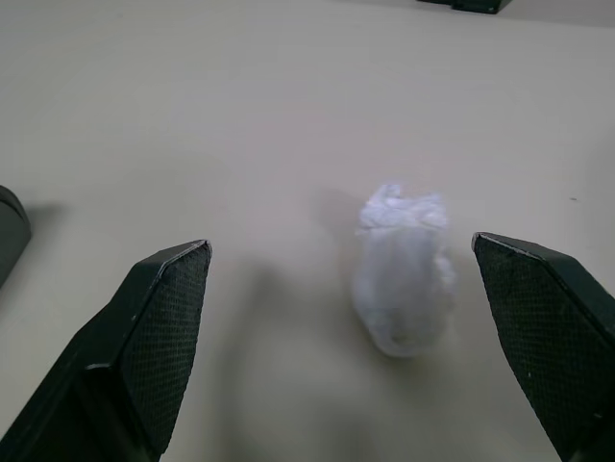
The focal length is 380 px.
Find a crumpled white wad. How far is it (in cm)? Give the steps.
Pixel: (403, 279)
Endpoints: (396, 356), (412, 197)
Apparent size = sqrt((412 - 396)^2 + (356 - 197)^2) = 160 px
True size: about 4.9 cm
Depth = focal length * true size / apparent size = 380 * 4.9 / 160 = 11.6 cm
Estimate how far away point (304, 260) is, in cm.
13.6
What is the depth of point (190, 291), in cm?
8.5
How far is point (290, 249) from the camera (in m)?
0.140
